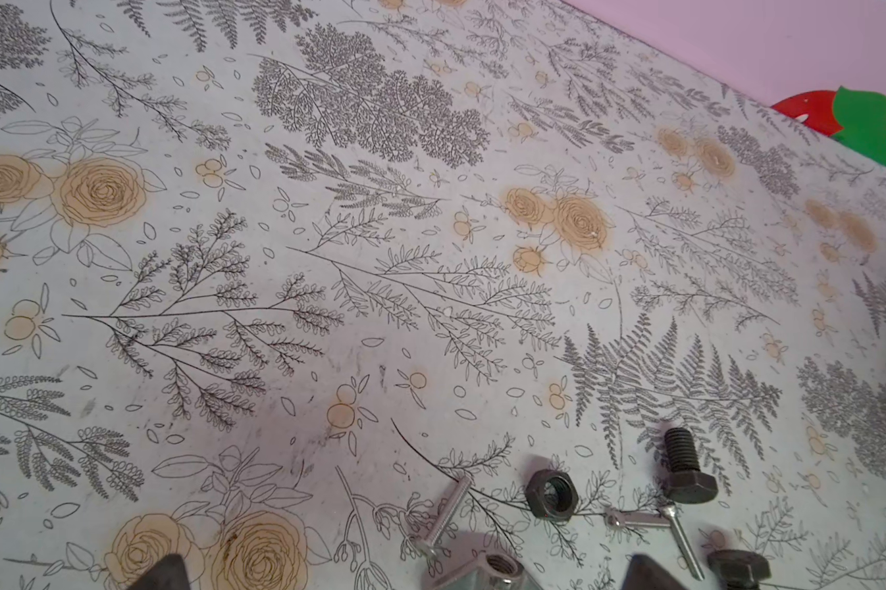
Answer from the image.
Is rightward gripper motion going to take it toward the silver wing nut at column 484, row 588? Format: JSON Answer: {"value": true}
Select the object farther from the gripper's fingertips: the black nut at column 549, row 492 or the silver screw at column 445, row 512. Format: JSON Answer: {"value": "black nut"}
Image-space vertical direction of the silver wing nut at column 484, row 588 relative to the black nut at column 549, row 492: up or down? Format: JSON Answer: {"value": "down"}
